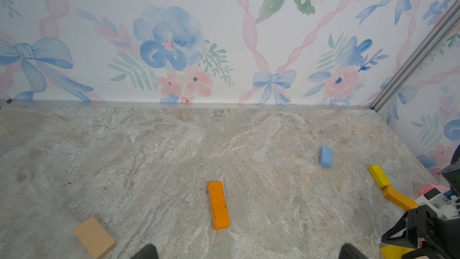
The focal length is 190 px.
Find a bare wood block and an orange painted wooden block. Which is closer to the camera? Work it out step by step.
Bare wood block: at (90, 233), depth: about 29.0 cm
Orange painted wooden block: at (220, 216), depth: about 34.9 cm
Depths: 29.0 < 34.9
Closer to the camera: bare wood block
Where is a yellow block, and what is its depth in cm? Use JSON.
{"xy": [377, 172], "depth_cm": 52.5}
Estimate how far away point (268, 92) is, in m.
0.61
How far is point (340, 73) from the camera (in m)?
0.64
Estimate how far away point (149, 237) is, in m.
0.32
